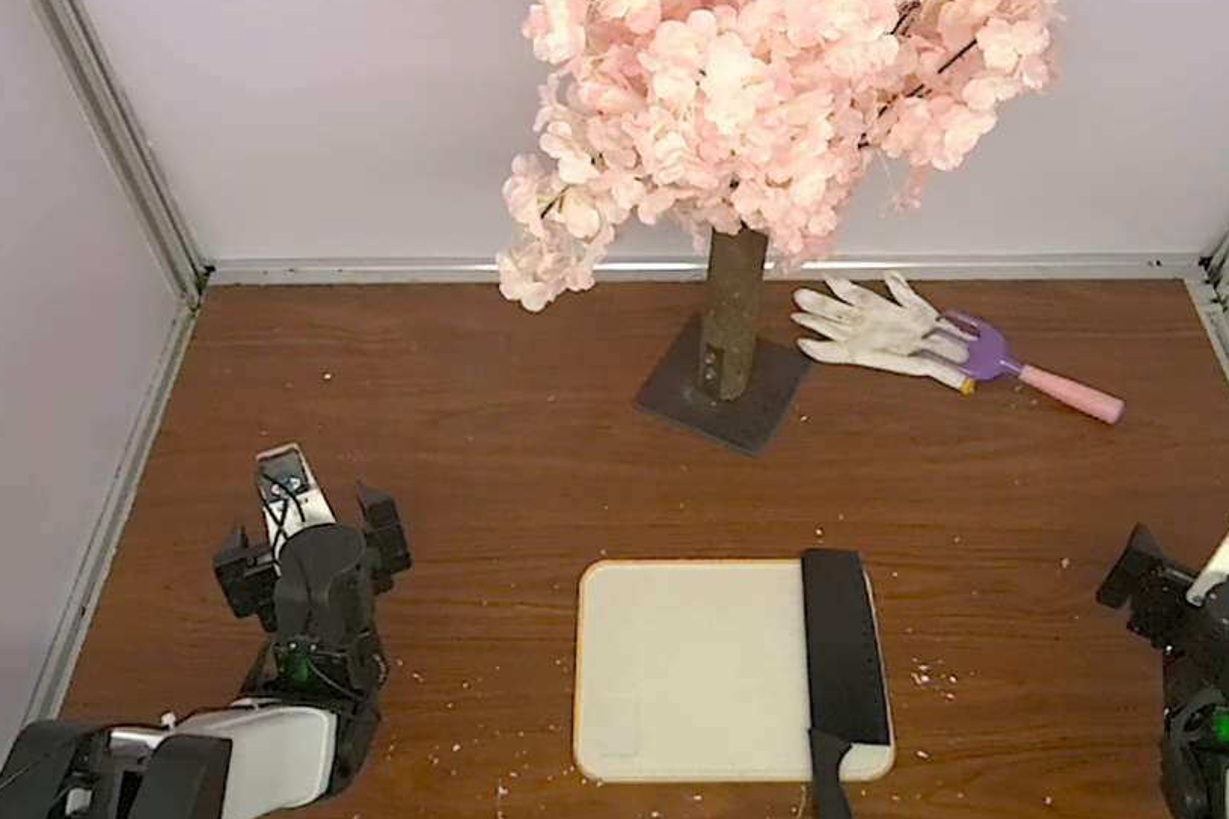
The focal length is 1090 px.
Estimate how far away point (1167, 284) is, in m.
1.233
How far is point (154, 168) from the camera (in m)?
1.156
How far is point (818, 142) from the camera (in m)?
0.703
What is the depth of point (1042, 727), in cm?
91.3
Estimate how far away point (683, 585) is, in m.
0.982
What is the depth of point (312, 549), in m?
0.723
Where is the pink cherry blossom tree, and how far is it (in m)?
(757, 3), 0.617 m
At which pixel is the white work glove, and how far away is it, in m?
(840, 319), 1.187 m
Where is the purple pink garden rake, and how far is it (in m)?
(989, 358), 1.136 m
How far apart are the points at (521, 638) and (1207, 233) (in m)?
0.899
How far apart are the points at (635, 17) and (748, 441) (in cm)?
53.5
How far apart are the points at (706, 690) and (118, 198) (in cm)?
78.4
